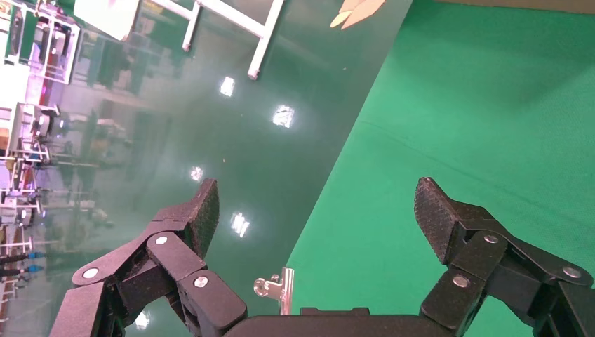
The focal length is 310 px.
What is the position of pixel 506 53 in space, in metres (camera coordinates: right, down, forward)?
(0.186, -0.106, 0.270)

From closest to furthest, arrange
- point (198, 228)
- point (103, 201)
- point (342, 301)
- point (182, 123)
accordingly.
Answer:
point (198, 228), point (342, 301), point (182, 123), point (103, 201)

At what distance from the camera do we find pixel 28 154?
3621mm

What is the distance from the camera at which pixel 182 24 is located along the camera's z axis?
2.13 metres

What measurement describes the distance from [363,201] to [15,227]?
187.99 inches

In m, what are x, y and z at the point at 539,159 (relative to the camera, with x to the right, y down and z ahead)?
(0.198, -0.010, 0.248)

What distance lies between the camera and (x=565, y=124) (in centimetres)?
23.8

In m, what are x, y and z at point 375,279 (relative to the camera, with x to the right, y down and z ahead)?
(0.088, 0.121, 0.344)

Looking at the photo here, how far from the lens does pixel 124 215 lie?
2396mm

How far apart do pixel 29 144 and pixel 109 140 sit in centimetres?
176.5

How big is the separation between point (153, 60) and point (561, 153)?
267.7 centimetres

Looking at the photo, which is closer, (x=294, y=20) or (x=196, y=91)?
(x=294, y=20)

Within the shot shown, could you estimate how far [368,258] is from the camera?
353mm

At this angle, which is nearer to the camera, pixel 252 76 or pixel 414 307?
pixel 414 307

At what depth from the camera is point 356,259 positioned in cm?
36.4

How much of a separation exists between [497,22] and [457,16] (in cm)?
4.0

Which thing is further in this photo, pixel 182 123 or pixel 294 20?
pixel 182 123

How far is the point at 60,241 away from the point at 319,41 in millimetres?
3186

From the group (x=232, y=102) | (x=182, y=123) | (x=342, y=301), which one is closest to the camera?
(x=342, y=301)

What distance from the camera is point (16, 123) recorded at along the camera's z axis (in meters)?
3.54

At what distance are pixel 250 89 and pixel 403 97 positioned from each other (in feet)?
4.34

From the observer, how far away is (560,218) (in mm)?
237

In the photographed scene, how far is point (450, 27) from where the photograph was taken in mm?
306
